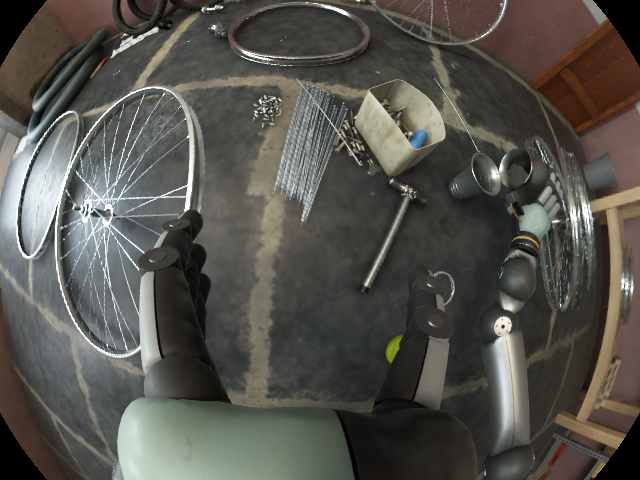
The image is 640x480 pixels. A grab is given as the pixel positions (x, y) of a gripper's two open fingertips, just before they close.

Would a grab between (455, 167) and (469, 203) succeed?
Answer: No

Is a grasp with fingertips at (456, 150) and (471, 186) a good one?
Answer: No

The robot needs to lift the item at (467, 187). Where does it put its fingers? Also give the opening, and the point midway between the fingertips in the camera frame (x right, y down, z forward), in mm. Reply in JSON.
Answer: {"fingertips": [[459, 166], [478, 200]], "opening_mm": 87, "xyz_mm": [326, -124, 391]}

